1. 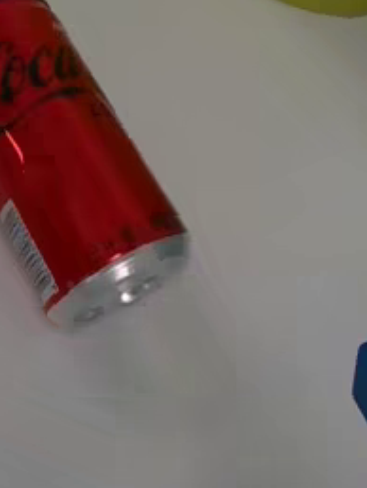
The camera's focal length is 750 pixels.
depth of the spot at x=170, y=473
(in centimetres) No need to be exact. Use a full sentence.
From the lens, the spot at x=170, y=473 is about 25 cm away.
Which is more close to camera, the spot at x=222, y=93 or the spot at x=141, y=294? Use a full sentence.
Of the spot at x=222, y=93 and the spot at x=141, y=294, the lower depth value goes to the spot at x=141, y=294.
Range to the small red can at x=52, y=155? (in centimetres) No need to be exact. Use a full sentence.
Along the camera's viewing axis, the small red can at x=52, y=155 is 22 cm out.
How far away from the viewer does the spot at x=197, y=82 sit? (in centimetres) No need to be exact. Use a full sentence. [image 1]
From where the picture was taken, the spot at x=197, y=82 is about 33 cm away.
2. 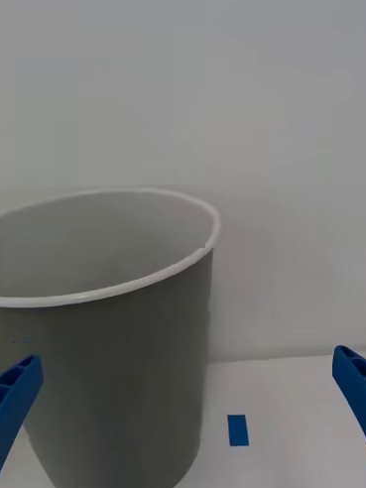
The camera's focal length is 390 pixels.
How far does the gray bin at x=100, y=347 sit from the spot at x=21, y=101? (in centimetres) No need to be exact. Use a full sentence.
As the crow flies, the spot at x=21, y=101 to the gray bin at x=100, y=347 is 25 cm.
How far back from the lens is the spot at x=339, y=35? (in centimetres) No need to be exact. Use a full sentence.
The scene depth at the spot at x=339, y=35 is 34 cm.
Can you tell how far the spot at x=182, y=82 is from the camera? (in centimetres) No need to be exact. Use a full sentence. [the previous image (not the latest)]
The estimated depth of the spot at x=182, y=82 from the camera is 32 cm.
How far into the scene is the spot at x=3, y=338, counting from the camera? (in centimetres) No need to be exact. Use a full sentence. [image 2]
Measured from the camera, the spot at x=3, y=338 is 23 cm away.
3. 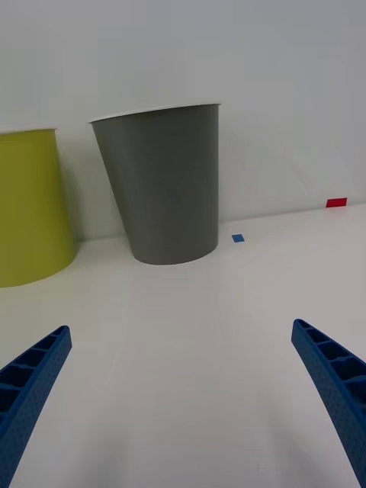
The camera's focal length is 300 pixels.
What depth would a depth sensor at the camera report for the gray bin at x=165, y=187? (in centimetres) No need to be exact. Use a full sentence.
The gray bin at x=165, y=187 lies at roughly 42 cm from the camera.
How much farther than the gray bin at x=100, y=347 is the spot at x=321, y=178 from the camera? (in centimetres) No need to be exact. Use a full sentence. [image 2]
Compared with the gray bin at x=100, y=347, the spot at x=321, y=178 is farther from the lens by 16 cm.
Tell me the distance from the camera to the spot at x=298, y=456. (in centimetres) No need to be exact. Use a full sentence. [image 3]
The photo places the spot at x=298, y=456 at a depth of 19 cm.
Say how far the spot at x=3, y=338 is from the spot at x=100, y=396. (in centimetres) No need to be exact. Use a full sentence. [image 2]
The spot at x=3, y=338 and the spot at x=100, y=396 are 7 cm apart.
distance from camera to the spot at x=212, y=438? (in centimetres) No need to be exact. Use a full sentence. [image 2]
The camera's distance to the spot at x=212, y=438 comes out to 39 cm.
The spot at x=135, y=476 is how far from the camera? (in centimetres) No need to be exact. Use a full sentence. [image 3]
The z-distance from the camera to the spot at x=135, y=476 is 19 cm.
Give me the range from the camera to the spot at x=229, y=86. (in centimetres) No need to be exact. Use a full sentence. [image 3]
The distance between the lens and the spot at x=229, y=86 is 55 cm.
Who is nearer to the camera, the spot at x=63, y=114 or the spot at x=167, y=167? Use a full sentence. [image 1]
Depth-wise, of the spot at x=63, y=114 and the spot at x=167, y=167, the nearer is the spot at x=63, y=114.
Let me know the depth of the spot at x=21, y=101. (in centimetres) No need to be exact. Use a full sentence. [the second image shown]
The photo places the spot at x=21, y=101 at a depth of 35 cm.
